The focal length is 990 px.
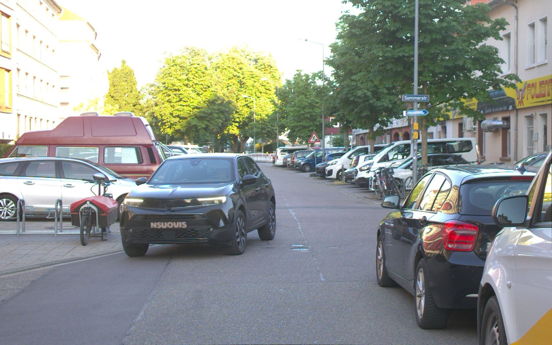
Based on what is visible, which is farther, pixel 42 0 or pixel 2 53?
pixel 42 0

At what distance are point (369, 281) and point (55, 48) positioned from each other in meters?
70.5

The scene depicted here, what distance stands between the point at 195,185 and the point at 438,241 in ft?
24.3

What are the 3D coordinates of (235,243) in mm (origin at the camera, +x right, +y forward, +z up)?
(-562, 14406, -1078)

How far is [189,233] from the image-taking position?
14.2 metres

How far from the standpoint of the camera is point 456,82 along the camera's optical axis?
34.8 m

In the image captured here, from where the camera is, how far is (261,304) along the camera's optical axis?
1006 centimetres

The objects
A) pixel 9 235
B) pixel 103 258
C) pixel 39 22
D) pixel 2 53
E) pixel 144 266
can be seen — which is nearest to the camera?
pixel 144 266

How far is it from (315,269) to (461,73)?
21.3 m

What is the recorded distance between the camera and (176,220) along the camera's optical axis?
46.5 ft

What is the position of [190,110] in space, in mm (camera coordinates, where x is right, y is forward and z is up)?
(-6748, 79256, 4679)

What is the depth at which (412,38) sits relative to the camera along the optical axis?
32906mm

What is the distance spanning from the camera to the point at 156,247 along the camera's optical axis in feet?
49.2

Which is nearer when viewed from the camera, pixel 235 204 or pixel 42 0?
pixel 235 204

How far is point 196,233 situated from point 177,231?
0.32 metres

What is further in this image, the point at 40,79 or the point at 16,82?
the point at 40,79

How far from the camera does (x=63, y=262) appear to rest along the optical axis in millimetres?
14552

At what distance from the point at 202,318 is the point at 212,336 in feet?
2.59

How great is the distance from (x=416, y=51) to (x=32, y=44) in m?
42.8

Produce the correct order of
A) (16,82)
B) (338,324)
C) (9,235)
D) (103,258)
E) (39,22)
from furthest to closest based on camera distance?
(39,22)
(16,82)
(9,235)
(103,258)
(338,324)

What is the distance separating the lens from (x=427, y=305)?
8658mm

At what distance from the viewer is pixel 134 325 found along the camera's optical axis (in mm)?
8936

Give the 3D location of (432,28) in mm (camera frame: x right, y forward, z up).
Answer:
(5104, 31826, 4501)
